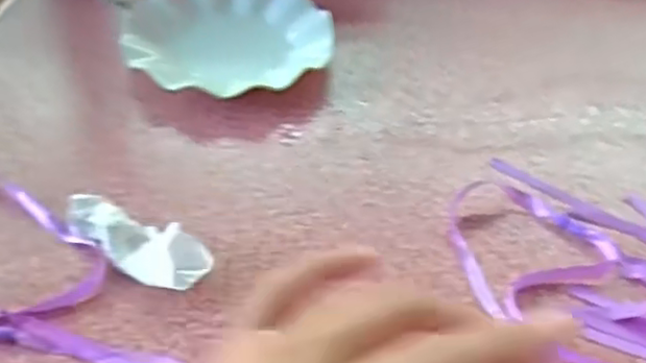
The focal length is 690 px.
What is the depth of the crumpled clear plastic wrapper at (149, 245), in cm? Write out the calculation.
Endpoints: (65, 217), (211, 270)
Actual size ≈ 10.3 cm
Size in pixels = √((211 − 65)² + (270 − 217)²) = 155 px
Distance = focal length × actual size / size in pixels = 690 × 10.3 / 155 = 45.9 cm
